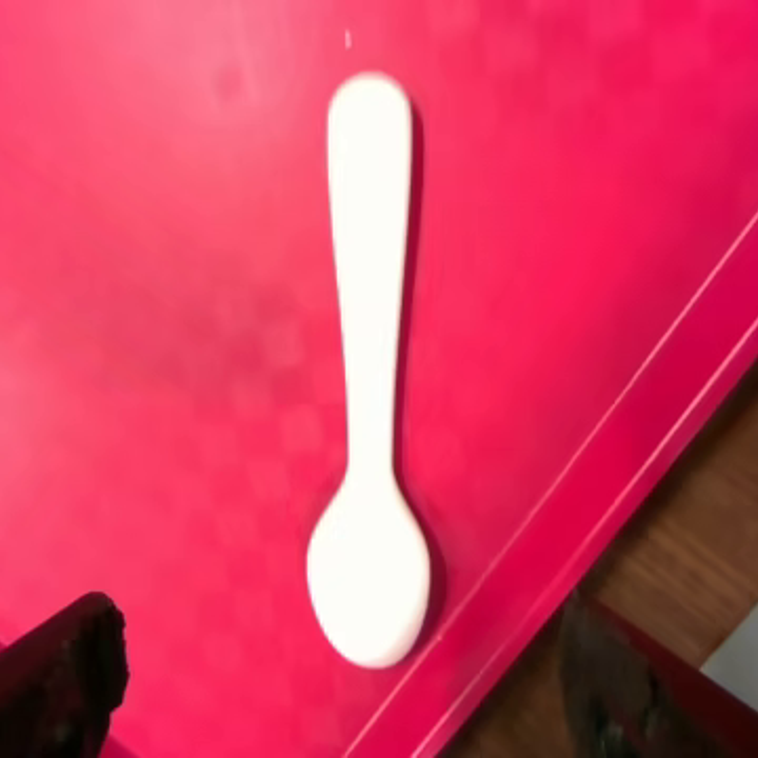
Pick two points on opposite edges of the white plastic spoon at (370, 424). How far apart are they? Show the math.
Actual size ≈ 15.9 cm
Edges: (370, 72), (370, 668)
Apparent size = 668 - 72 = 596 px
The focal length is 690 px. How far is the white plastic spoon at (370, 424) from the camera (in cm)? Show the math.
Distance = focal length × actual size / apparent size = 690 × 15.9 / 596 = 18.4 cm
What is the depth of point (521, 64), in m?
0.174
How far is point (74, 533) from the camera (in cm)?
21.5
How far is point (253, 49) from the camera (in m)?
0.190
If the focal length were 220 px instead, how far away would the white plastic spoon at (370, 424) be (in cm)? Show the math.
Distance = focal length × actual size / apparent size = 220 × 15.9 / 596 = 5.9 cm
